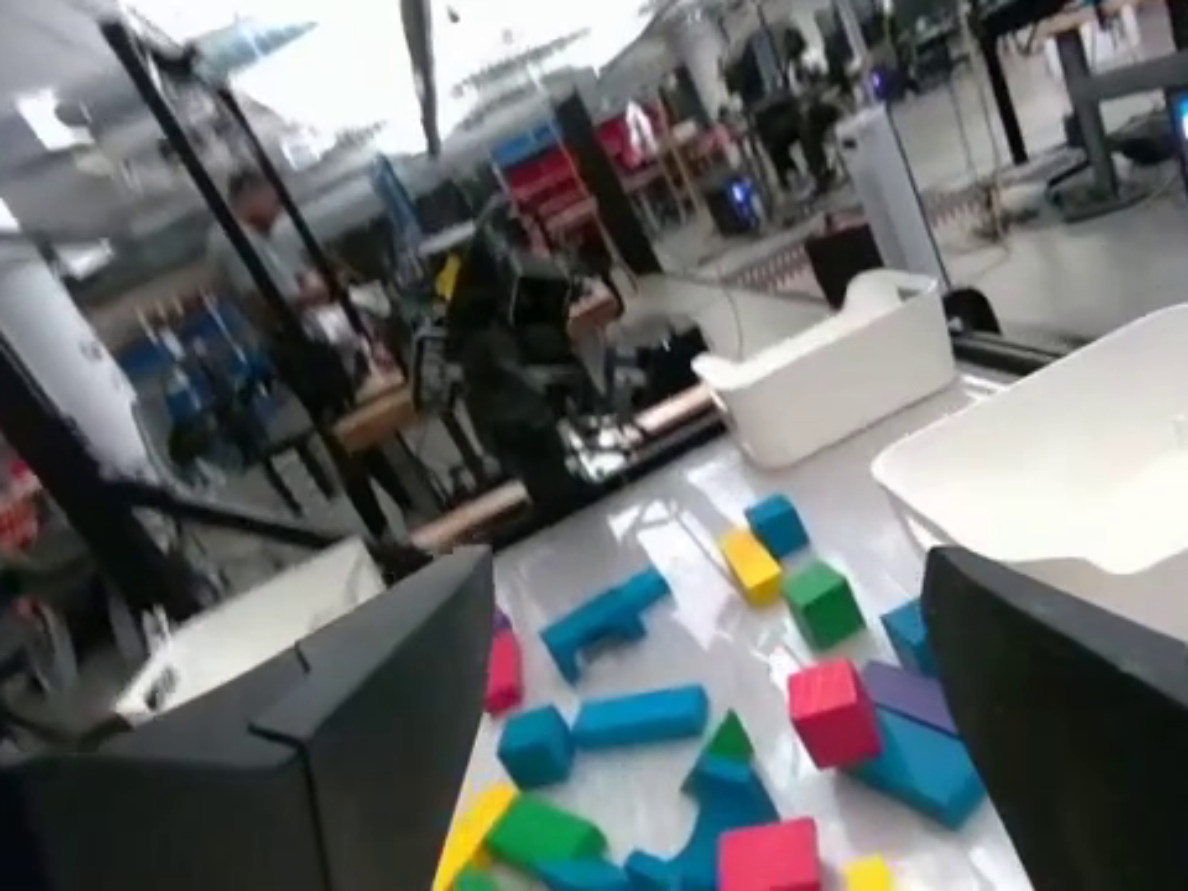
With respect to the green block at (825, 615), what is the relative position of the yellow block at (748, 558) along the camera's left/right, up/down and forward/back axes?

2.7 cm to the left, 1.8 cm up, 9.0 cm forward

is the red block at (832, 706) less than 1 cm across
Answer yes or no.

no

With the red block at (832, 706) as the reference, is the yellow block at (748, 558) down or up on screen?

up

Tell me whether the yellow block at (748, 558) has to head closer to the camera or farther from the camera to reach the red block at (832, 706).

closer

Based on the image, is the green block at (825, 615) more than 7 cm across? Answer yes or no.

no

